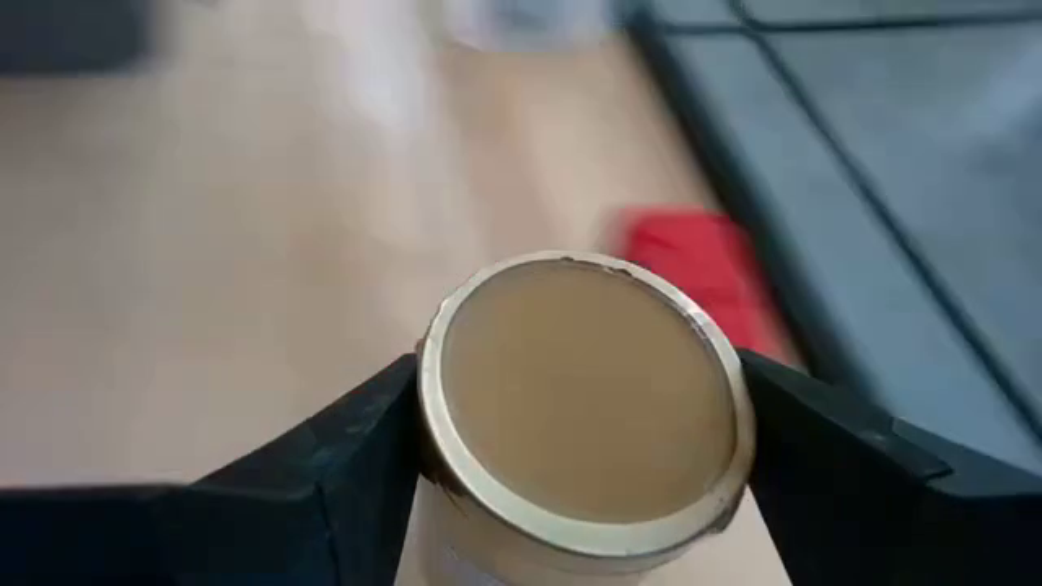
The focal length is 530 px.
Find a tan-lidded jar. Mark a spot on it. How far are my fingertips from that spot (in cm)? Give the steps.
Where the fingertips would meet: at (572, 386), depth ≈ 10.9 cm
Tan-lidded jar: at (588, 409), depth ≈ 8.5 cm
Forward = object depth - fingertip depth = 8.5 - 10.9 = -2.4 cm
Right of the fingertips ≈ 0.0 cm
Down from the fingertips ≈ 0.0 cm
Total distance = sqrt(forward^2 + right^2 + down^2) = sqrt((-2.4)^2 + 0.0^2 + 0.0^2) = 2.4 cm
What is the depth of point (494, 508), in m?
0.072
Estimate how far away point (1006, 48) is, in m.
2.143
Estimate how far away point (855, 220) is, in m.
1.529
